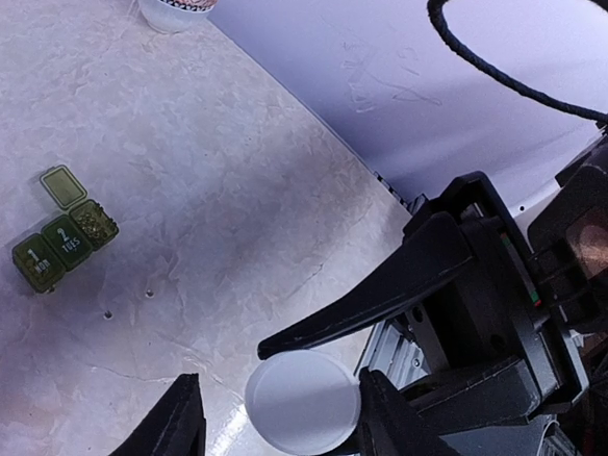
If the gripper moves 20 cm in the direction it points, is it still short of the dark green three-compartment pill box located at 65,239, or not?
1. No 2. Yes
1. No

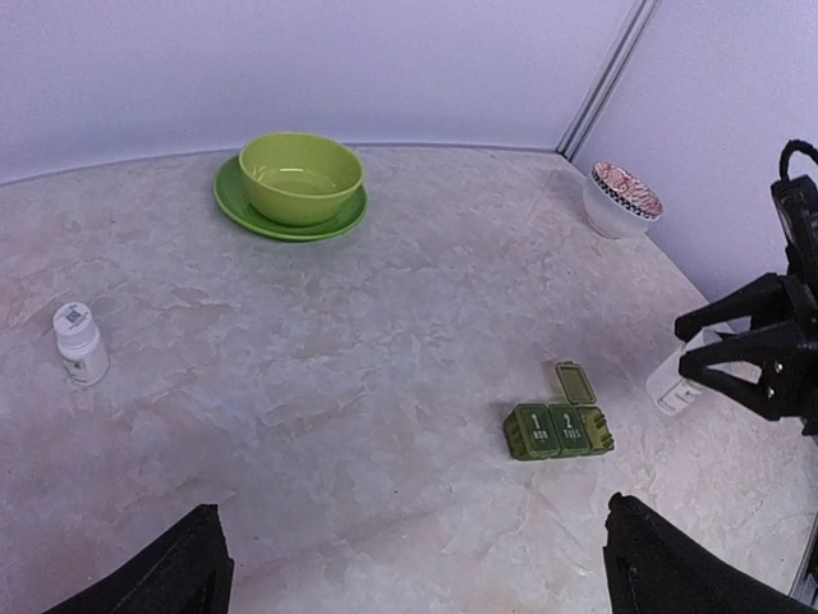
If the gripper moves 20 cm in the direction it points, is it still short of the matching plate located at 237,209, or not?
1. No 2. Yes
2. Yes

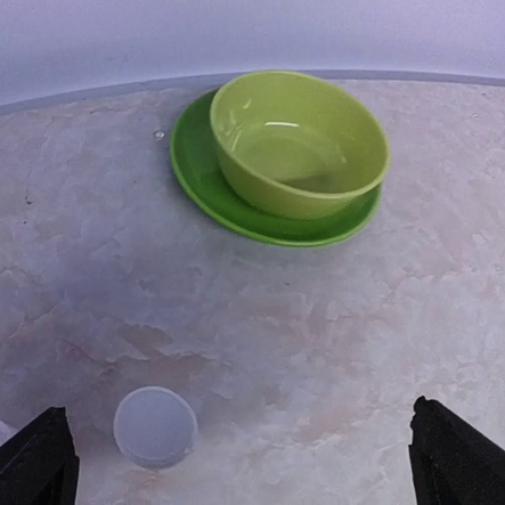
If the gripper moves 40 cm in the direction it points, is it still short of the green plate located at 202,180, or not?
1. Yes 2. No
2. No

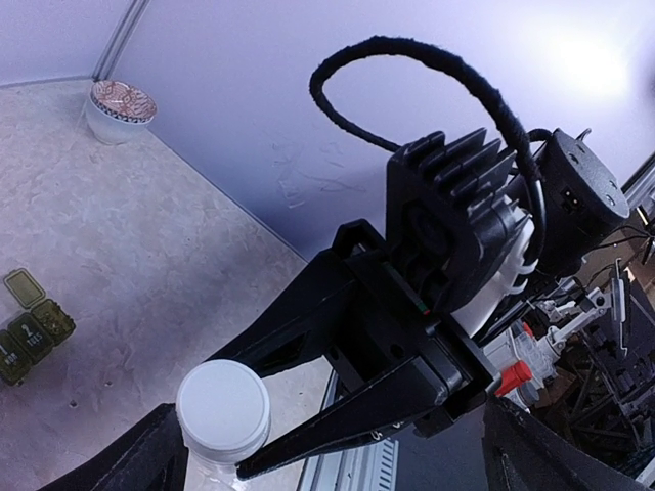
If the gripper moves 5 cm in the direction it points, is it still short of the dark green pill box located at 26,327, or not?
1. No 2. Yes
2. Yes

